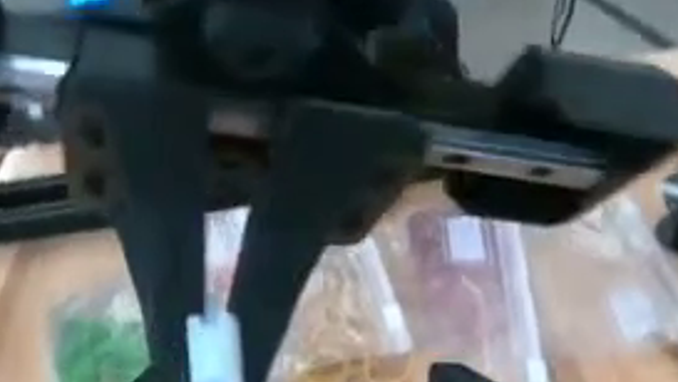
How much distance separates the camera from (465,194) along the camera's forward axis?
0.206m

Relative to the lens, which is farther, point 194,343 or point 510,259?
point 510,259

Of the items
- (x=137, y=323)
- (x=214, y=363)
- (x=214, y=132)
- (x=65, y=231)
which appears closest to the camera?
(x=214, y=363)

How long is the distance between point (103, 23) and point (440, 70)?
0.224ft

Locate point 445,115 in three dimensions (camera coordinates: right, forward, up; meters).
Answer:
(0.021, 0.172, 0.015)

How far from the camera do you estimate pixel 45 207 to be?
626 millimetres

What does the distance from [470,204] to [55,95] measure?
4.12 inches

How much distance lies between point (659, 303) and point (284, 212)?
38.2 centimetres

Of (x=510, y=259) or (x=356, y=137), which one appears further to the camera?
(x=510, y=259)

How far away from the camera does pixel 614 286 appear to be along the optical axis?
494 millimetres

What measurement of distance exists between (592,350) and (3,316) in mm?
373

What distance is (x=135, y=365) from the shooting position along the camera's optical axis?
0.440 meters

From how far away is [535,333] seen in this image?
0.456m

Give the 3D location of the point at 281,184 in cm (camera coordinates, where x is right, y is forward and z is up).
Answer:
(-1.1, 15.2, 0.1)

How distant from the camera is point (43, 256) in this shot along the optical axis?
59.1 centimetres

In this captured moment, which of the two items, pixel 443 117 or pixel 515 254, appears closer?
pixel 443 117

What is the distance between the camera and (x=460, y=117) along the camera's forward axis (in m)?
0.173

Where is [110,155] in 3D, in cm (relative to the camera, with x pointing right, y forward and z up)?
(-4.3, 14.7, 0.7)

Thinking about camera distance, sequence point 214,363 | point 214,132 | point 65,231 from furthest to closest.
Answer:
point 65,231 → point 214,132 → point 214,363

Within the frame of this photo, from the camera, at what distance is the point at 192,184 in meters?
0.149

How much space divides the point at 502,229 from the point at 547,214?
0.318 meters

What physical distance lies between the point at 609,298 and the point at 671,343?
4.6 centimetres

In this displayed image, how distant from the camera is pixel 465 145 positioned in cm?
17.6
